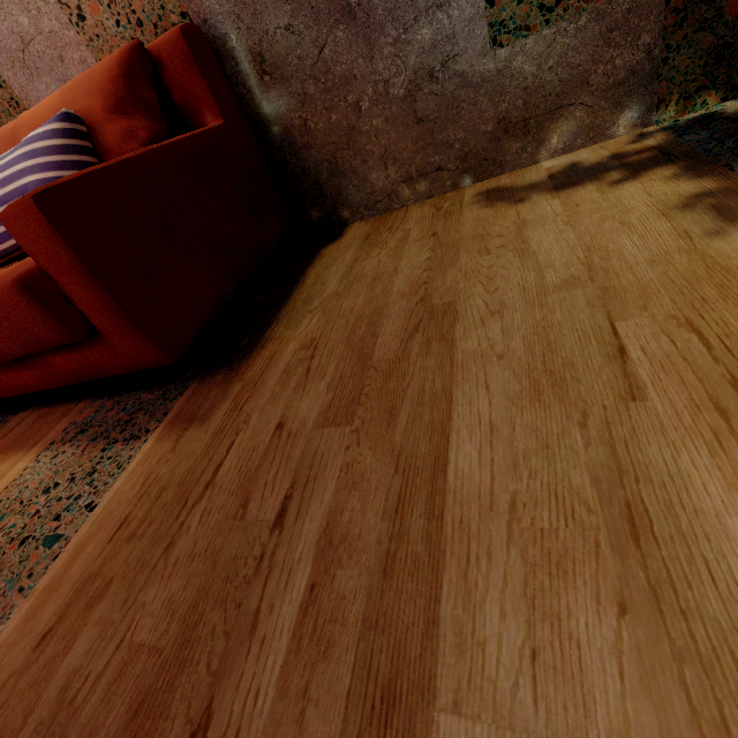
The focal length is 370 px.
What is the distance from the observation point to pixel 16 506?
1.00 m

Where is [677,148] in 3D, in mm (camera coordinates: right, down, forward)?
(941, -674, 1126)

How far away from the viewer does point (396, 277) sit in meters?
1.18

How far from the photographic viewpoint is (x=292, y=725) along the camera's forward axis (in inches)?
16.7

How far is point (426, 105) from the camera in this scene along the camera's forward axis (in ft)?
4.65

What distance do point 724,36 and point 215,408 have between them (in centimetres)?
190

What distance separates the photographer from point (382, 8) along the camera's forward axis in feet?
4.13

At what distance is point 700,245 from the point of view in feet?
2.52

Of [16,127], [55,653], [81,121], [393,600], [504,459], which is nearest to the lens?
[393,600]

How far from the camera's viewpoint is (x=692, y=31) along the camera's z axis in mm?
1151

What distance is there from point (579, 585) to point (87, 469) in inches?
45.9

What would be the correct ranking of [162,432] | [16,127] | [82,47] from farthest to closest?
1. [82,47]
2. [16,127]
3. [162,432]

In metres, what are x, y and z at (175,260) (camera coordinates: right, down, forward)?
(-0.57, -0.32, 1.10)

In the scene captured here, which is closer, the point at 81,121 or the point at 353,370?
the point at 353,370

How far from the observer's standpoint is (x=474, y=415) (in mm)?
656

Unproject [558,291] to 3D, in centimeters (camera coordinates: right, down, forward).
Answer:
(43, -17, 83)

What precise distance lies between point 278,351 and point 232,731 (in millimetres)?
831

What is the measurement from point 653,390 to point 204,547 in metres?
0.79

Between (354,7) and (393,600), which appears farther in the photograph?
(354,7)

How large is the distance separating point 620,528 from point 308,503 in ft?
1.51

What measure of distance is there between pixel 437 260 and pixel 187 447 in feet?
2.93

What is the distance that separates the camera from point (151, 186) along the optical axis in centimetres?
106

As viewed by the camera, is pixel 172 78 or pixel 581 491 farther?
pixel 172 78
